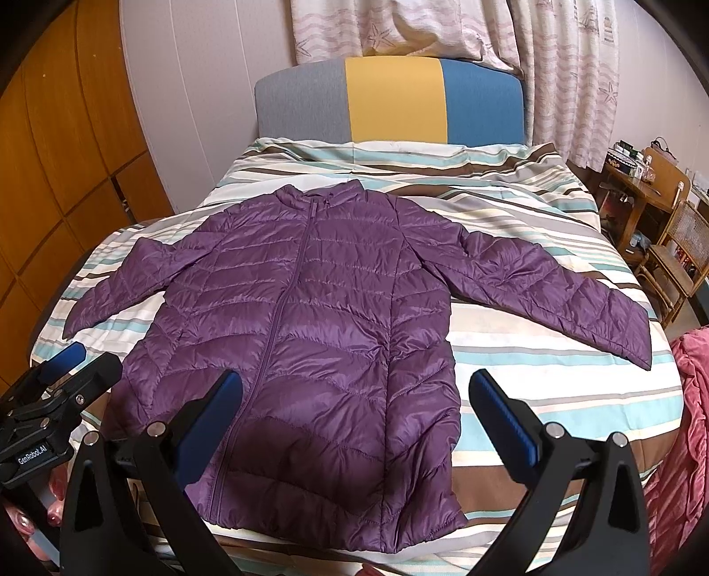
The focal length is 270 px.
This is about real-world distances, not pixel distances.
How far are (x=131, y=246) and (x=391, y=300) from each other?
28.72 inches

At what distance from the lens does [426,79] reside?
2.603 ft

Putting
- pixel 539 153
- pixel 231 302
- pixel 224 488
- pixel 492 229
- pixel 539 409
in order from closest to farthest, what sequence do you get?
pixel 224 488 < pixel 539 409 < pixel 231 302 < pixel 492 229 < pixel 539 153

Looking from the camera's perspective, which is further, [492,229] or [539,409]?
[492,229]

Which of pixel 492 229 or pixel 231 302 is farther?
pixel 492 229

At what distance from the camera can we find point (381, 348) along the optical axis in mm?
307

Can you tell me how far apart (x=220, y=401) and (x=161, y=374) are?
0.29 m

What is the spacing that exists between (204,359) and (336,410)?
17.3cm

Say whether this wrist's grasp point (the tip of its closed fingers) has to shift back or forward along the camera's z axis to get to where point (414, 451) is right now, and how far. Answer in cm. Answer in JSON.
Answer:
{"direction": "forward", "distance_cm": 8.0}

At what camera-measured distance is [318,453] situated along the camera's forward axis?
211 millimetres

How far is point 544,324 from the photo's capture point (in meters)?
0.31

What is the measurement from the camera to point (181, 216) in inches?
24.28

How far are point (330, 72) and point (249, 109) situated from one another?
565 mm

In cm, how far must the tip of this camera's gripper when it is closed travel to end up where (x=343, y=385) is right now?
15.1

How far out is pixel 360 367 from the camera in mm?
288

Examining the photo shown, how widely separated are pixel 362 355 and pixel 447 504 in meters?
0.18

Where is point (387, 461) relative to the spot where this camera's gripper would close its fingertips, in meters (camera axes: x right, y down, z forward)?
(0.027, 0.111, 0.079)

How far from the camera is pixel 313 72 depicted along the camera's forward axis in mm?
803

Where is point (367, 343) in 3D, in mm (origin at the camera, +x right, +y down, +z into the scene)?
(14, 55, 309)

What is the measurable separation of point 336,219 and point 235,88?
1227 mm

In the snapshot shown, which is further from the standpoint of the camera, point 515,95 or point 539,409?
point 515,95

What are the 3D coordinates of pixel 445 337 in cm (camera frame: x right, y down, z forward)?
(10.7, 5.0, 30.9)

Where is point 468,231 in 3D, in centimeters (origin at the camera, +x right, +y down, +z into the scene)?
(20.2, -11.4, 45.0)

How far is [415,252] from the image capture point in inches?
16.11

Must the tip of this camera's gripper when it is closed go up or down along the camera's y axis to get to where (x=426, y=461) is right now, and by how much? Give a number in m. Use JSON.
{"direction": "down", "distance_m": 0.105}

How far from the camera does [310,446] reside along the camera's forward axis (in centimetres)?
21.5

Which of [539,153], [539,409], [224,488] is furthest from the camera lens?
[539,153]
